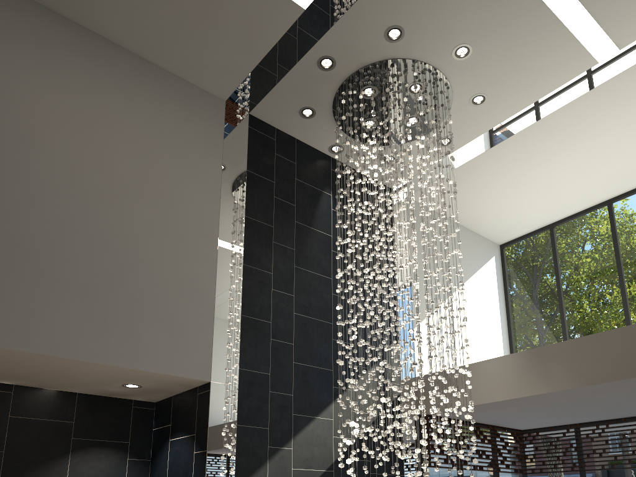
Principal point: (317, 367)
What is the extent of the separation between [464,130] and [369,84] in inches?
54.4

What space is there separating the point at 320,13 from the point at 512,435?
19.6 ft

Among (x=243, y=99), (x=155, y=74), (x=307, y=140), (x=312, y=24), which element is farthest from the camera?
(x=307, y=140)

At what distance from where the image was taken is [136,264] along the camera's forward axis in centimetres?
479

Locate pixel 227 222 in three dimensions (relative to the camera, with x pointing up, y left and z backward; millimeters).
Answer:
(1494, 937, -5514)

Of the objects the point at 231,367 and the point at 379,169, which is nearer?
the point at 231,367

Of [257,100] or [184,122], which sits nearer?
[184,122]

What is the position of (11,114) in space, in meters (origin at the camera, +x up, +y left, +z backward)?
(2.06, 2.49, -4.36)

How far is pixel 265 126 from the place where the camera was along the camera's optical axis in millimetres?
6132

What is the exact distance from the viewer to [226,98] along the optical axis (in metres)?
5.79

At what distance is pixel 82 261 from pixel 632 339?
4.94 meters

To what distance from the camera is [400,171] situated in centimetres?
705

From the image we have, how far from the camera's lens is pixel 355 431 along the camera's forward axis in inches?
188

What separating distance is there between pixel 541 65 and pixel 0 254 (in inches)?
209

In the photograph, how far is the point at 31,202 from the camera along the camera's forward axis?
170 inches

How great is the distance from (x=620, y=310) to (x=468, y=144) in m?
3.12

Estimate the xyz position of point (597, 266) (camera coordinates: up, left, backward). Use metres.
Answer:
(1.45, -4.01, -7.68)

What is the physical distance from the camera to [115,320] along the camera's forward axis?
15.0ft

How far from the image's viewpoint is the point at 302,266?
6055 mm

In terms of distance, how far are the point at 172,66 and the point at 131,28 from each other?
50 cm

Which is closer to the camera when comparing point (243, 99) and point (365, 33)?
point (365, 33)

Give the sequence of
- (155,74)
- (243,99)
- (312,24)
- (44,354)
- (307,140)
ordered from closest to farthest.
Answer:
(44,354) → (312,24) → (155,74) → (243,99) → (307,140)

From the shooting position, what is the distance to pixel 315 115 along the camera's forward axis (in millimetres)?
6047
